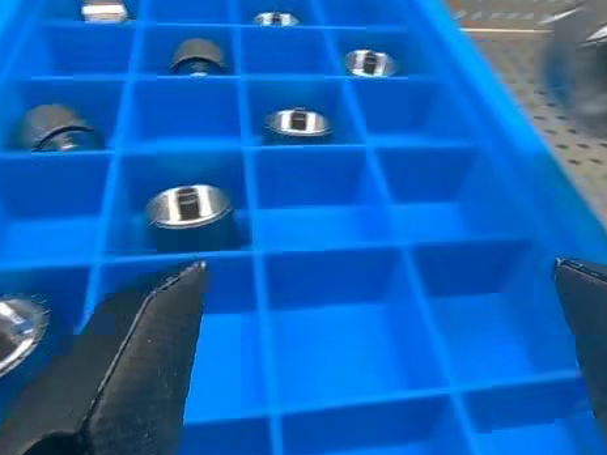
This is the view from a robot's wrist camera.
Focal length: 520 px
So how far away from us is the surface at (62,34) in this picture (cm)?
approximately 26.6 centimetres
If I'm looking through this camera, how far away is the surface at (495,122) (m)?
approximately 0.209 metres
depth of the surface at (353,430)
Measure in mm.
approximately 148 millimetres
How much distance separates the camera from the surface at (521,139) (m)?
approximately 0.198 metres
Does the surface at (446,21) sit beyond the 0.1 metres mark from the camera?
yes
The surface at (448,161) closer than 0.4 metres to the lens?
yes
